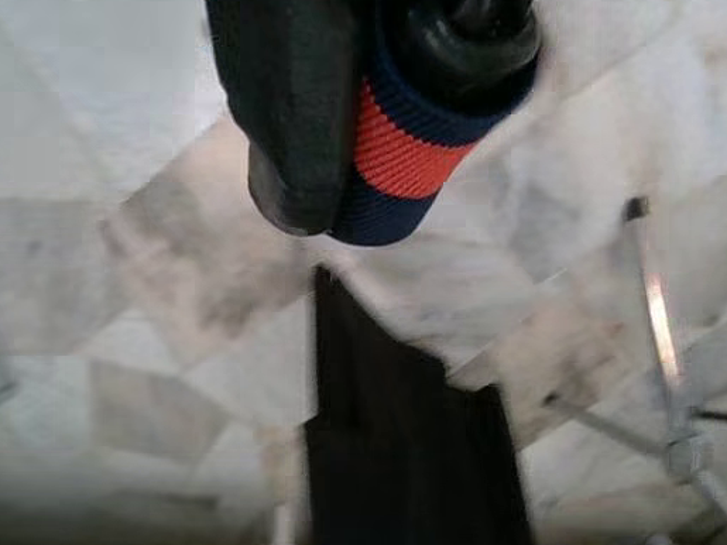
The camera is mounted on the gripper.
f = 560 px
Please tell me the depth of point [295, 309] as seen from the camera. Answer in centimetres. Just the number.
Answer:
94.1
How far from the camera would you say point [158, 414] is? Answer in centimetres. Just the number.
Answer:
106.6
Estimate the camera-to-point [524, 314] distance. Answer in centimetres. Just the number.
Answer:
98.2
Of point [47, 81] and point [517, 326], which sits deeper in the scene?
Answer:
point [517, 326]
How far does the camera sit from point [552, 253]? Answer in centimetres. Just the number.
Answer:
92.1
